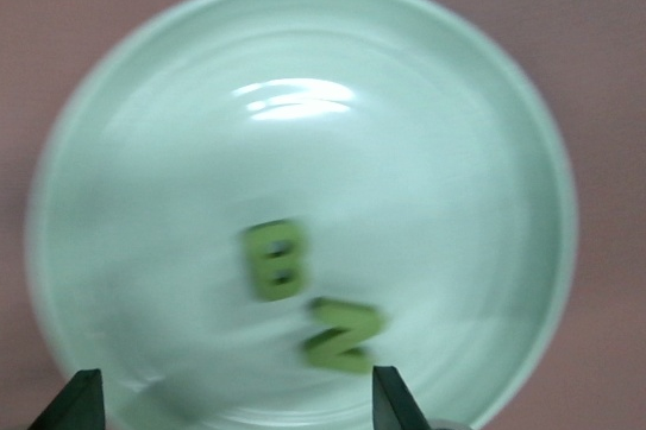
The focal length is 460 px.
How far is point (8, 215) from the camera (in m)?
0.184
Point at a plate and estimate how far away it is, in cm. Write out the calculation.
Location: (300, 124)
Edge pixels: (54, 354), (545, 108)
Size in the image = √((545 − 54)² + (354 − 108)²) = 549 px
Physical size ≈ 19.6 cm
Depth = focal length × physical size / size in the image = 460 × 19.6 / 549 = 16.4 cm
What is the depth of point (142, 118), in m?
0.170
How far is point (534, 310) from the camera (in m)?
0.175
